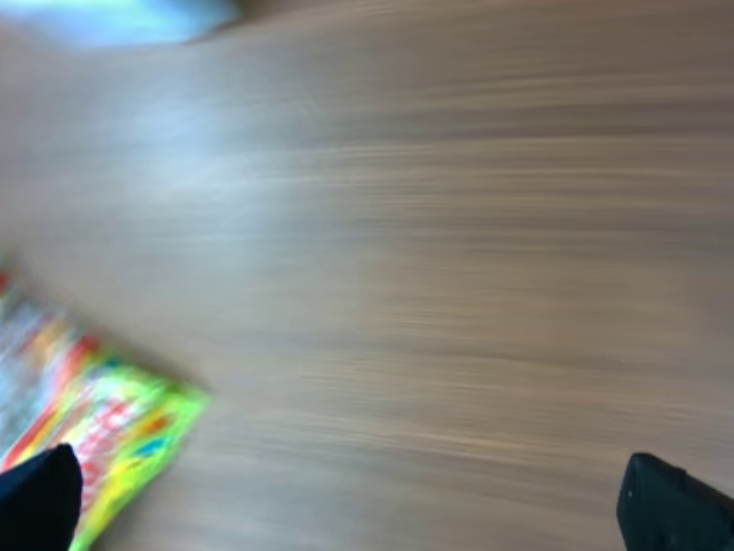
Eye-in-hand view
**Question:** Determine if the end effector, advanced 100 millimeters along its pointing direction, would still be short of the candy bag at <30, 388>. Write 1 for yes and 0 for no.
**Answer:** 1

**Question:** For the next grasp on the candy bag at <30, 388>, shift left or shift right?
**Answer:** left

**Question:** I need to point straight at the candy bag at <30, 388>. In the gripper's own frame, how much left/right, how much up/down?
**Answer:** left by 189 millimeters / down by 127 millimeters

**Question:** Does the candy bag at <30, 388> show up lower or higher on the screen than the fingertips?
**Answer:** higher

